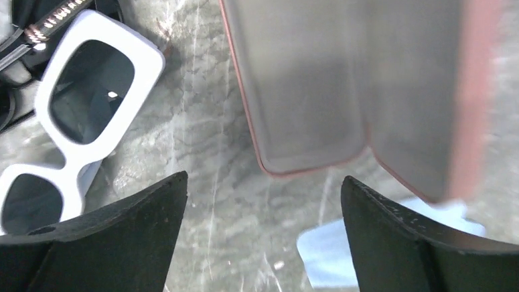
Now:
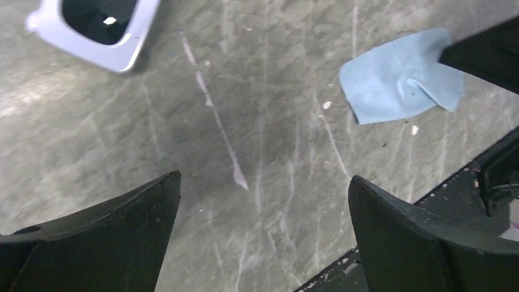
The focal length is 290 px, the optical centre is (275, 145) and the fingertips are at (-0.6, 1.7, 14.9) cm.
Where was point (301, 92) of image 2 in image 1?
[249, 255]
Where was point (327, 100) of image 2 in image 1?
[279, 262]
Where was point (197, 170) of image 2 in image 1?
out of view
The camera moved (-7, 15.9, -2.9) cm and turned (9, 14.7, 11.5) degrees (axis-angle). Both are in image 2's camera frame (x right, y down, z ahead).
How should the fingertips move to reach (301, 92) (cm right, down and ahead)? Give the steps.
Same point in image 1: (249, 255)
Lens distortion: small
Corrected for the turn = (249, 255) rotated by (-9, -14.7, -11.5) degrees = (197, 330)
Parallax in y = 330 − 92 = 238 px
Pixels from centre = 330 − 145 = 185 px
Depth = (focal length × move down − pixels from centre × move ahead) / parallax = (290 × 15.9 − 185 × (-2.9)) / 238 = (4611 − (-536.5)) / 238 = 5147.5 / 238 = 21.6 cm
Right of the camera = (x − centre x) × depth / focal length = (301 − 275) × 21.6 / 290 = 1.9 cm
Down from the camera = (y − centre y) × depth / focal length = (92 − 145) × 21.6 / 290 = -3.9 cm
From the fingertips = (right, down, depth) − fingertips = (1.9, -3.9, 21.6) − (-0.6, 1.7, 14.9) = (2.5, -5.6, 6.7) cm
Is that point where the fingertips would close? no
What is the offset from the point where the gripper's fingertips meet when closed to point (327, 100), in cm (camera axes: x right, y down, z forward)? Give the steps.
Same point in image 1: (279, 262)
Lens distortion: small
Corrected for the turn = (279, 262) rotated by (-9, -14.7, -11.5) degrees = (232, 326)
Parallax in y = 326 − 100 = 226 px
Pixels from centre = 326 − 145 = 181 px
Depth = (focal length × move down − pixels from centre × move ahead) / parallax = (290 × 15.9 − 181 × (-2.9)) / 226 = (4611 − (-524.9)) / 226 = 5135.9 / 226 = 22.7 cm
Right of the camera = (x − centre x) × depth / focal length = (327 − 275) × 22.7 / 290 = 4.1 cm
Down from the camera = (y − centre y) × depth / focal length = (100 − 145) × 22.7 / 290 = -3.5 cm
From the fingertips = (right, down, depth) − fingertips = (4.1, -3.5, 22.7) − (-0.6, 1.7, 14.9) = (4.7, -5.2, 7.8) cm
Is that point where the fingertips would close? no
